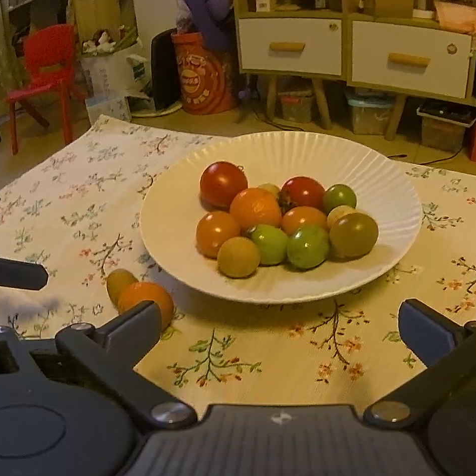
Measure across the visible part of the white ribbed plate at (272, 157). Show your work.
Real size ~ 19.9 cm
Opposite edges: (141, 217), (421, 217)
Size in the image = 421 - 141 = 280 px
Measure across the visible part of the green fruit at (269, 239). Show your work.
Real size ~ 2.8 cm
Opposite edges: (263, 224), (279, 263)
Size in the image = sqrt((279 - 263)**2 + (263 - 224)**2) = 42 px
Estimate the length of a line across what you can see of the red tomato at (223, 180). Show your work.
Real size ~ 3.6 cm
Opposite edges: (205, 201), (236, 166)
Size in the image = sqrt((236 - 205)**2 + (201 - 166)**2) = 47 px
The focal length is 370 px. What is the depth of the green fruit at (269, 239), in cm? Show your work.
Depth = focal length * real size / size in the image = 370 * 2.8 / 42 = 24.7 cm
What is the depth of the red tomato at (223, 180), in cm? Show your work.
Depth = focal length * real size / size in the image = 370 * 3.6 / 47 = 28.3 cm
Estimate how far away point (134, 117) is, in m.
1.471
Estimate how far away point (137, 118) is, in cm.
146.0
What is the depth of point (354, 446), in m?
0.045
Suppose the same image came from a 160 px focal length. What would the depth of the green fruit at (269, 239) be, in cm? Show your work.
Depth = focal length * real size / size in the image = 160 * 2.8 / 42 = 10.7 cm
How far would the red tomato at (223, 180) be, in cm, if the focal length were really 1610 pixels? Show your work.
Depth = focal length * real size / size in the image = 1610 * 3.6 / 47 = 123.3 cm
